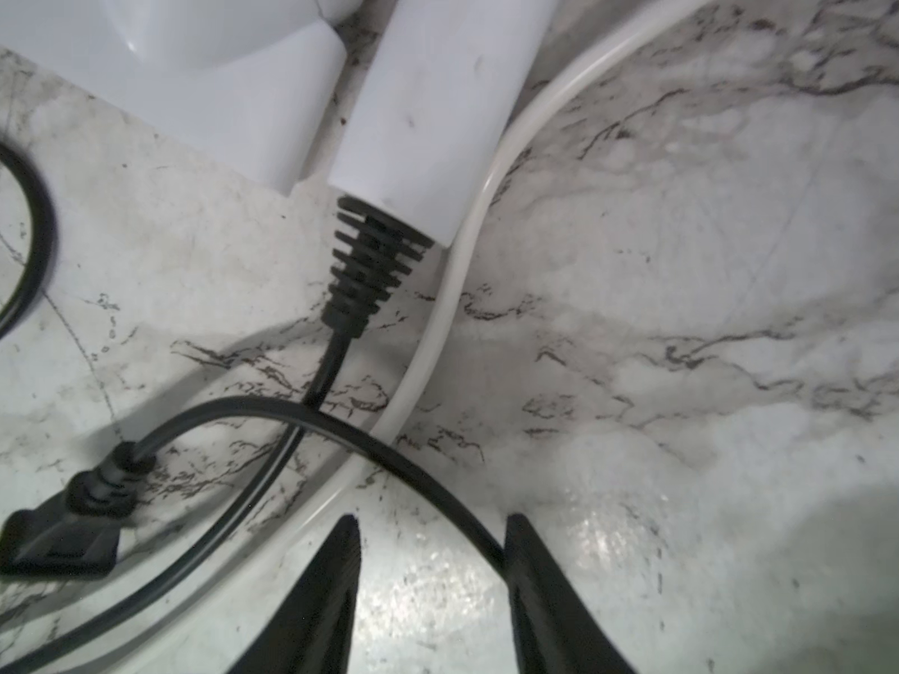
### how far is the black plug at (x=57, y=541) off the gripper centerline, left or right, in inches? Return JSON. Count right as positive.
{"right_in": -4.1}

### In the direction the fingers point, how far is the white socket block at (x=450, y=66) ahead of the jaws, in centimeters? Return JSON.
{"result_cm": 2.4}

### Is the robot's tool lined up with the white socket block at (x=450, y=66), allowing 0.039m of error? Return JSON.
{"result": false}

